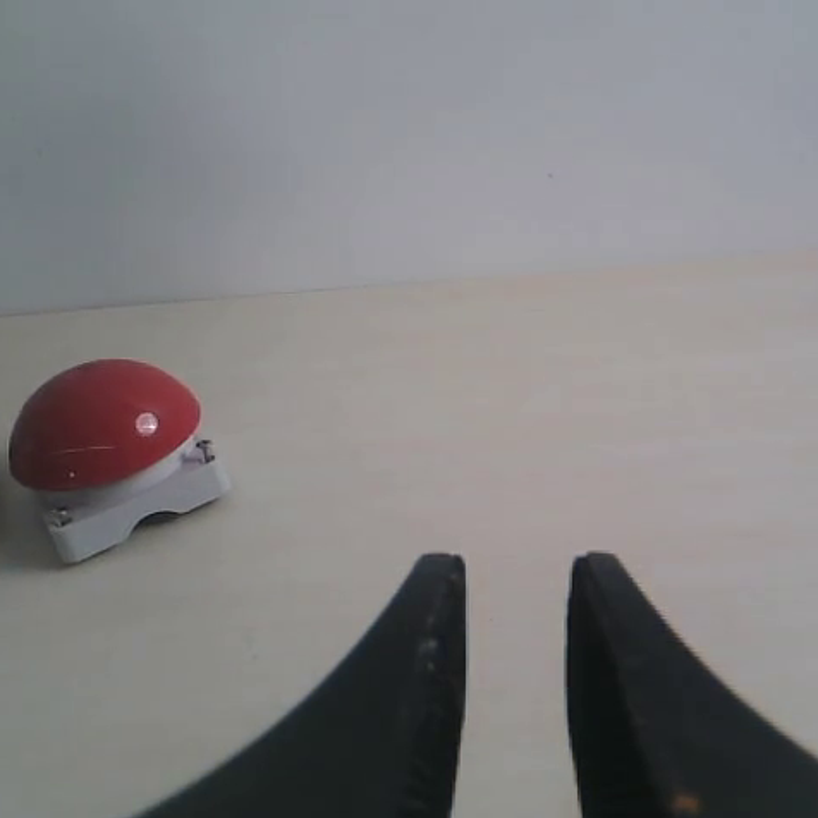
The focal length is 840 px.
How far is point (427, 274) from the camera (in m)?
0.69
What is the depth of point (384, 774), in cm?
6.6
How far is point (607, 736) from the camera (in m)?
0.09
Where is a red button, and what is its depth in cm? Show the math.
Position in the image: (102, 423)
Edge pixels: (72, 367), (142, 520)
Apparent size = sqrt((142 - 72)**2 + (520 - 367)**2) = 168 px
Physical size ~ 8.7 cm
Depth = focal length * physical size / apparent size = 840 * 8.7 / 168 = 43.5 cm
